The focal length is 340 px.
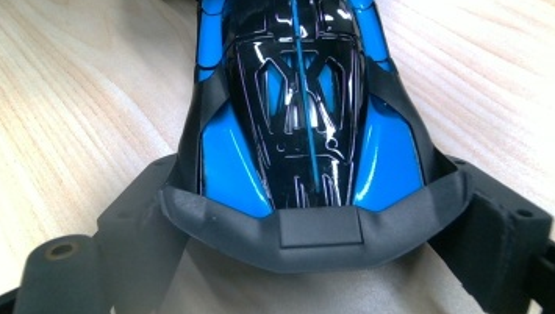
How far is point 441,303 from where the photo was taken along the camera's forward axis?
93 mm

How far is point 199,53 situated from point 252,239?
0.07 meters

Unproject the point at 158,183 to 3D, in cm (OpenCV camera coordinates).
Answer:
(-2.7, 0.6, 7.6)

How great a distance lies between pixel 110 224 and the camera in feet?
0.21

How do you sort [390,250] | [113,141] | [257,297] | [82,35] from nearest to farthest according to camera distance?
1. [390,250]
2. [257,297]
3. [113,141]
4. [82,35]

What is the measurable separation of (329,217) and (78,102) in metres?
0.11

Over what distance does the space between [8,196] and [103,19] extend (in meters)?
0.09

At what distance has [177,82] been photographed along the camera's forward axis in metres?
0.13

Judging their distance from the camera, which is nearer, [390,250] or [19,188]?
[390,250]

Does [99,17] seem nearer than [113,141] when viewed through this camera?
No

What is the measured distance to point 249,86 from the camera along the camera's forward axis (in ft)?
0.26

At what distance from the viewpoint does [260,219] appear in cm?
6.3

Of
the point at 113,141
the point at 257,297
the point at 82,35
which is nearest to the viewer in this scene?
the point at 257,297

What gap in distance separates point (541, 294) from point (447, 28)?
0.12 meters

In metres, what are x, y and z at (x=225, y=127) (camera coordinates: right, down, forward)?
(-0.012, -0.007, 0.077)

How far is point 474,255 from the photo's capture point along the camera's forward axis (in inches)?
2.79

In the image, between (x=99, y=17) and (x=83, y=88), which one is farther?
(x=99, y=17)

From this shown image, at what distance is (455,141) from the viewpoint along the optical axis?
0.389 ft

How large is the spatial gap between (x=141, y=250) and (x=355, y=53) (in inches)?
2.56

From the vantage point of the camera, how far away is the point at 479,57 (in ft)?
0.46

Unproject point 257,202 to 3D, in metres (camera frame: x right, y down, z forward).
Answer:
(-0.004, 0.009, 0.070)

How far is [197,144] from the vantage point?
7.6 centimetres
